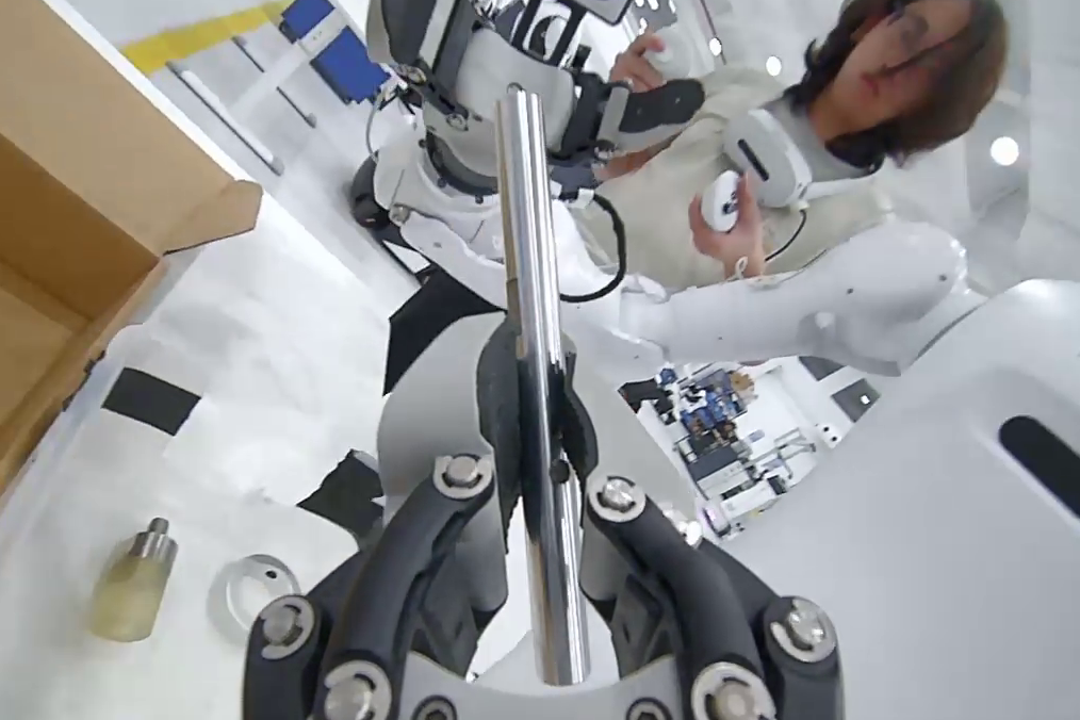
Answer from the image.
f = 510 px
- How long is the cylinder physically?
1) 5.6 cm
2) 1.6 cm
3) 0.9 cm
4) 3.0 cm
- 1) 5.6 cm
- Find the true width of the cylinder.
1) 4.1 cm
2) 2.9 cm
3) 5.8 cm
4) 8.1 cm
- 2) 2.9 cm
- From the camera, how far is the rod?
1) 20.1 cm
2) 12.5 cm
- 2) 12.5 cm
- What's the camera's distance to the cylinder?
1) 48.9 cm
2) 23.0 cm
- 2) 23.0 cm
